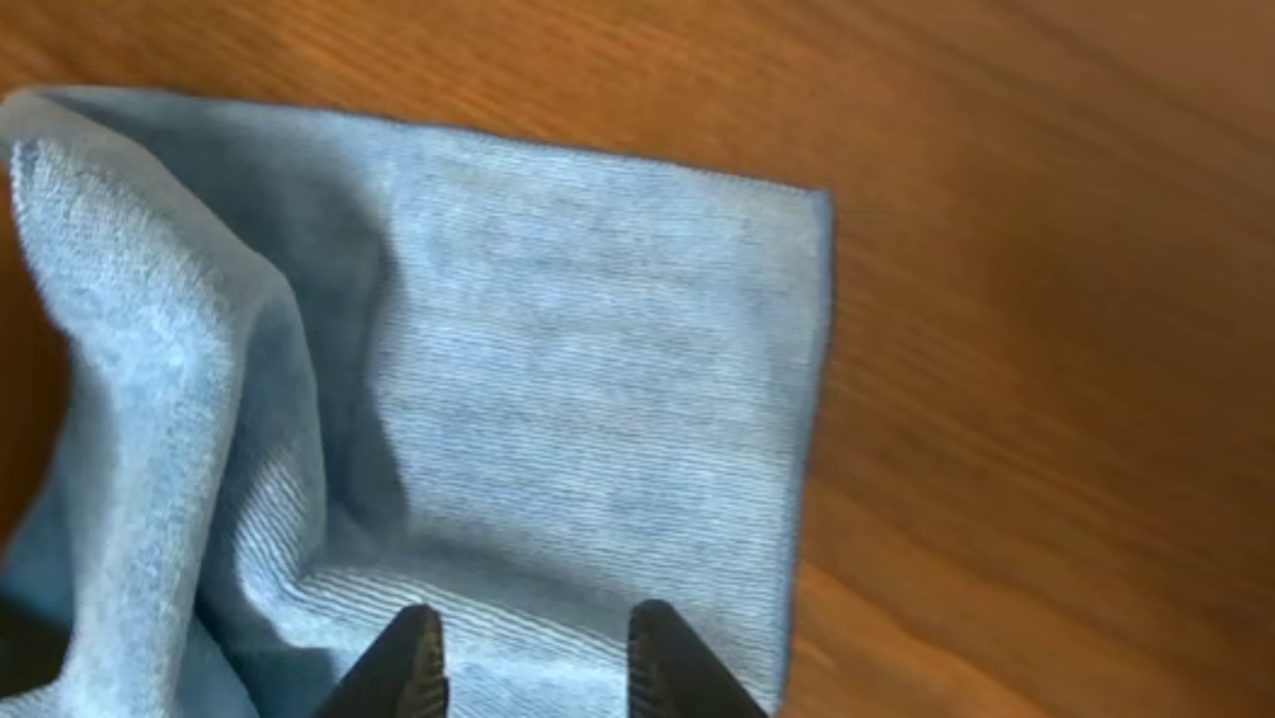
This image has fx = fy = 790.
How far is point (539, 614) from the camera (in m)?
0.23
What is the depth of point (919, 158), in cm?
26.6
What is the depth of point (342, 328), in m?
0.26
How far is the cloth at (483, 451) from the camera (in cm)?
23.8
